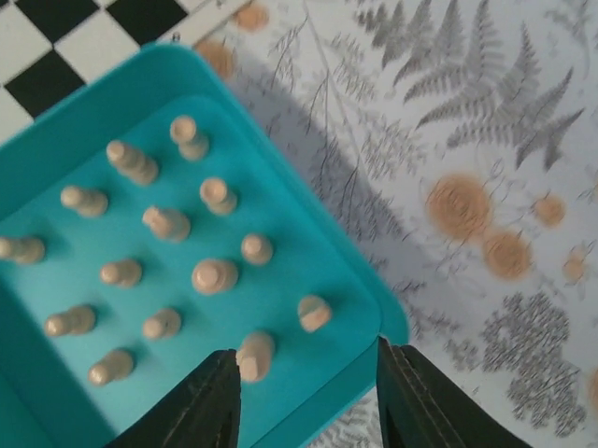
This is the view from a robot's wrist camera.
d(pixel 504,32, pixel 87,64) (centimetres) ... 26.0
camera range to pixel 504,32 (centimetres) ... 25.4
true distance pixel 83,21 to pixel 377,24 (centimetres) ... 17.9
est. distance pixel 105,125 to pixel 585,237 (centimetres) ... 28.6
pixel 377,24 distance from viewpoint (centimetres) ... 25.1
